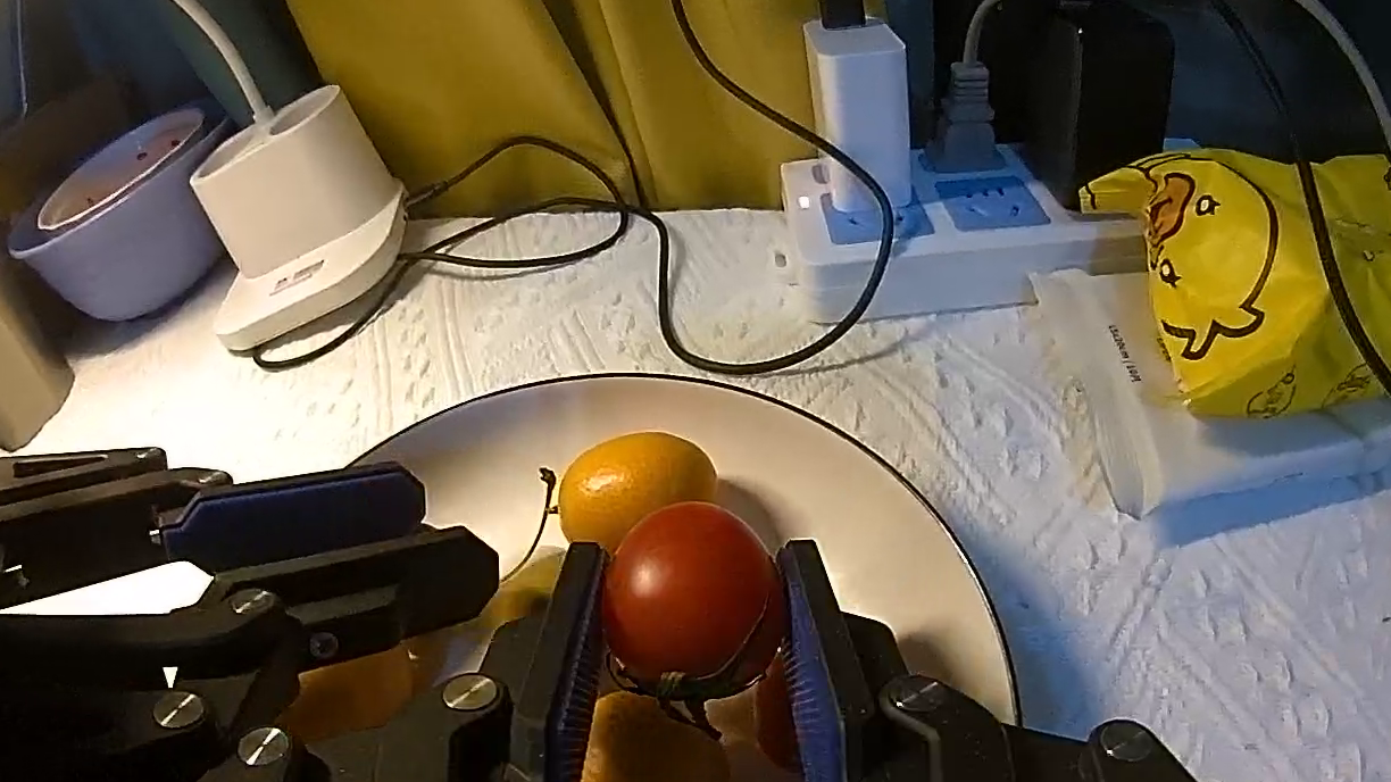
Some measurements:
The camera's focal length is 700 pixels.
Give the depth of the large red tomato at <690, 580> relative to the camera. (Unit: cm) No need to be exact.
approx. 10 cm
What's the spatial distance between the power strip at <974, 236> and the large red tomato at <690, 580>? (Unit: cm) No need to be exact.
approx. 16 cm
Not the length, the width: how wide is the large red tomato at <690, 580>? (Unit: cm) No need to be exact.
approx. 3 cm
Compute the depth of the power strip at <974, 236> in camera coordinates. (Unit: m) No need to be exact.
approx. 0.21 m
